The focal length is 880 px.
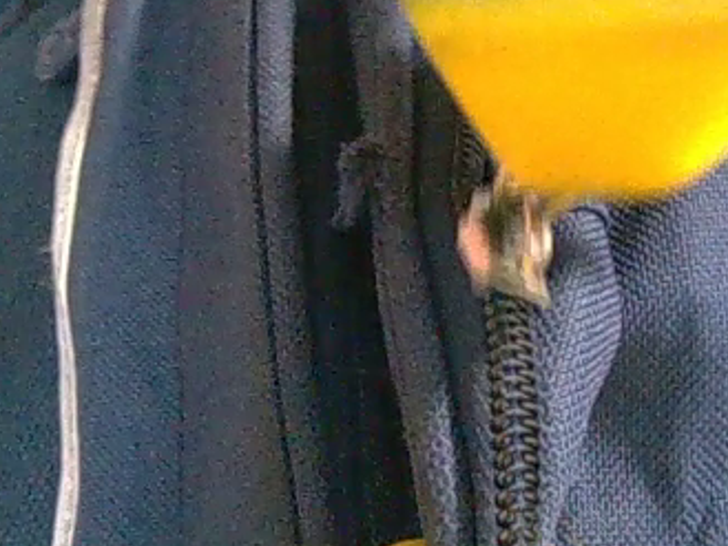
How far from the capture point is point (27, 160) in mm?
182

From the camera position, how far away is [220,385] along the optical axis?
12.1cm

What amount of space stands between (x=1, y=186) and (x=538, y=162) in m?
0.141

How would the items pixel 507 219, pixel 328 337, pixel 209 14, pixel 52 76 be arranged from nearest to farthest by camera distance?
pixel 507 219 < pixel 328 337 < pixel 209 14 < pixel 52 76

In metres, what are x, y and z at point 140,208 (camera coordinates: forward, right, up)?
(0.145, -0.035, 0.010)

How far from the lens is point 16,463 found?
15.4cm

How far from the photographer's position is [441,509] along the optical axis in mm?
83

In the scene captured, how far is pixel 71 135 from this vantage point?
0.157 m

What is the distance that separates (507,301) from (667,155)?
2.3 centimetres

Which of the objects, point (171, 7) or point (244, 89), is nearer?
point (244, 89)

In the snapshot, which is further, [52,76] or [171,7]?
[52,76]

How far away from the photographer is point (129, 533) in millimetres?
128

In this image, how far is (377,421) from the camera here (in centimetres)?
11.4

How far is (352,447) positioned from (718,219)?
5.6cm

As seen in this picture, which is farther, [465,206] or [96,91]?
[96,91]

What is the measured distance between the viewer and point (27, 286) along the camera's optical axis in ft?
0.555

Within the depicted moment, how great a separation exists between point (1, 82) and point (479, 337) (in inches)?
6.19

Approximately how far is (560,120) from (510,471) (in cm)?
3.5

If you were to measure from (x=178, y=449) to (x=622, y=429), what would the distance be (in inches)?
2.43

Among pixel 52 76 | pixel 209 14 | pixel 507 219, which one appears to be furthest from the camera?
pixel 52 76

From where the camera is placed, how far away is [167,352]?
0.437ft

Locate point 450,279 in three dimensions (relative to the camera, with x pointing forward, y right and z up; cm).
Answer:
(9.3, 0.9, -0.1)

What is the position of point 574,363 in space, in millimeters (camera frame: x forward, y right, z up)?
(92, 23, -10)
